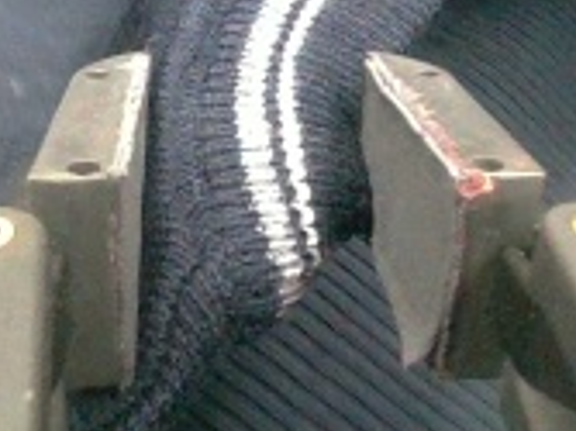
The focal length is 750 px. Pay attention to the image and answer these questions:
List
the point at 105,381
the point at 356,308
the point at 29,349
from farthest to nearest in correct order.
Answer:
the point at 356,308
the point at 105,381
the point at 29,349

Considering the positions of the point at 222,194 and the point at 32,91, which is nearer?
the point at 222,194

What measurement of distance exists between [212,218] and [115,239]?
0.02 meters

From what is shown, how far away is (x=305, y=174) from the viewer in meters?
0.10

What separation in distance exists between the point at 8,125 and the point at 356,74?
0.10m

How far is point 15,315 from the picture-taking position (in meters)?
0.06

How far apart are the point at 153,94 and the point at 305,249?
32 mm

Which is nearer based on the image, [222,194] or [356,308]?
[222,194]

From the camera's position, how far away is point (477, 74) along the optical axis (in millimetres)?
181

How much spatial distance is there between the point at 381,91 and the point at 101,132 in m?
0.04

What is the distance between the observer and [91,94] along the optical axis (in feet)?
0.33

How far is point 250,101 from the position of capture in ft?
0.34

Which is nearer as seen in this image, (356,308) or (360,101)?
(360,101)

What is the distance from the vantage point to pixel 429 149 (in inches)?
3.44

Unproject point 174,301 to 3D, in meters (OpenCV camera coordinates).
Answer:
(-0.015, 0.011, 0.099)

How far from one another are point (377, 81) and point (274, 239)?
2.6 cm

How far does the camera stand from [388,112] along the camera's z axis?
10.0 centimetres

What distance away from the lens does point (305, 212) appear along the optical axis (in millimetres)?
103

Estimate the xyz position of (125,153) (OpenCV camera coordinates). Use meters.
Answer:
(-0.019, -0.007, 0.084)

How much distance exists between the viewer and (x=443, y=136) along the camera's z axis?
0.09 metres

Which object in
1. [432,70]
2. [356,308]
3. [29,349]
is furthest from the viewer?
[356,308]

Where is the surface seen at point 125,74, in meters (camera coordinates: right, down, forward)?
(-0.024, -0.020, 0.106)
